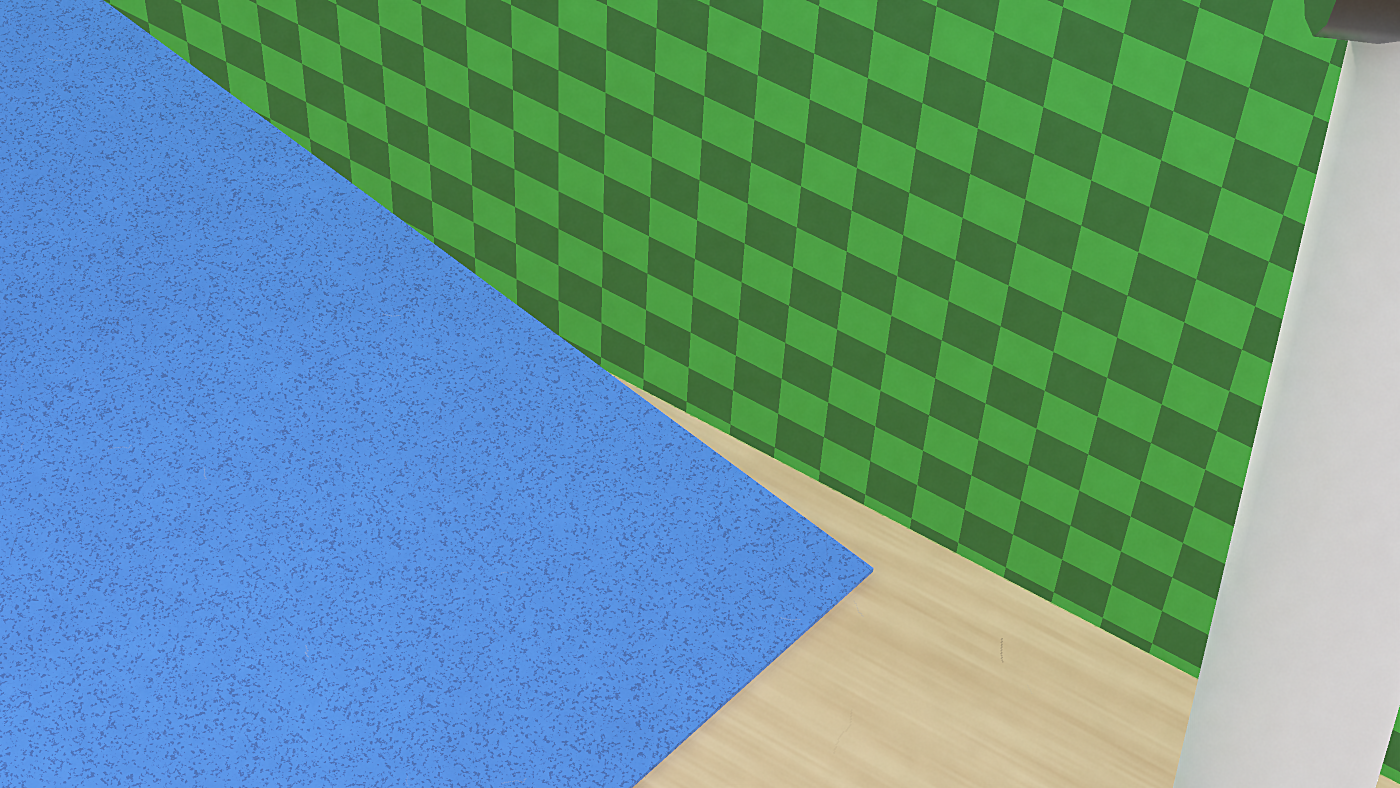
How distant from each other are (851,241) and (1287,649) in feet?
2.726

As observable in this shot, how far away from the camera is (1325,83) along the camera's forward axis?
1227mm

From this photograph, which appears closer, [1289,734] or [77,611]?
[1289,734]

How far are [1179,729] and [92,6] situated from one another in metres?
0.610

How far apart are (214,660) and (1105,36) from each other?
0.573 meters

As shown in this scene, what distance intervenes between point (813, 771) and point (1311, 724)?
292 millimetres

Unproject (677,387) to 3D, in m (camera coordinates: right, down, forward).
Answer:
(-0.015, -0.004, 1.691)

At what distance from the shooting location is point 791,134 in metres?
1.466

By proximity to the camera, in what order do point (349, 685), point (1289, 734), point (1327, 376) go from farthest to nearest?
point (349, 685), point (1289, 734), point (1327, 376)

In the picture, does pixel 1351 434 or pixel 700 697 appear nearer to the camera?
pixel 1351 434

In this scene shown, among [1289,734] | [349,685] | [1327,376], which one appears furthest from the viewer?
[349,685]

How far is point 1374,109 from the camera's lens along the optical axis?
1.989 feet

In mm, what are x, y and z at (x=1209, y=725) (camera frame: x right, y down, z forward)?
(143, 93, 717)

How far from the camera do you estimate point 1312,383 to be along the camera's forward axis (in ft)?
2.123

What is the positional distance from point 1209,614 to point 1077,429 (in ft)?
0.481

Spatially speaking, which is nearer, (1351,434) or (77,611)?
(1351,434)

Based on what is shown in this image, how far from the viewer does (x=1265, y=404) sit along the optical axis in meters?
0.673

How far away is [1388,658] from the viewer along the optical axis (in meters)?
0.684

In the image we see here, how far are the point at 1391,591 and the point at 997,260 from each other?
0.778 m

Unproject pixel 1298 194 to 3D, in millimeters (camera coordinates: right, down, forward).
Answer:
(300, -100, 1282)

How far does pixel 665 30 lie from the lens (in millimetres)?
1469

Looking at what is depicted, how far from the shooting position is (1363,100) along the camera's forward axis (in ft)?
1.998

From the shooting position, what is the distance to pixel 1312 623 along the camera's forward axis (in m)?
0.676
